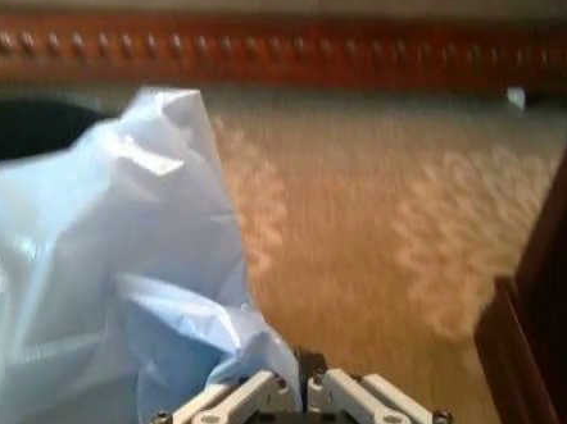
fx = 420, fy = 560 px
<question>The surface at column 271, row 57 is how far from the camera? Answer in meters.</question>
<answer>0.672</answer>
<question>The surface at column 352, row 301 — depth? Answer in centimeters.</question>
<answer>52.3</answer>
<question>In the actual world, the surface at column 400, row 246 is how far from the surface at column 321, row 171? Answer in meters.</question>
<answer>0.169</answer>
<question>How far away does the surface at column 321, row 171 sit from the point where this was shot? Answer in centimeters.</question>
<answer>69.2</answer>
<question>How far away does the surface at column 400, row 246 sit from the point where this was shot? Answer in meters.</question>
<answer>0.589</answer>
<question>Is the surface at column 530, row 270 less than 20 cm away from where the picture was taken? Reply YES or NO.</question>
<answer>NO</answer>
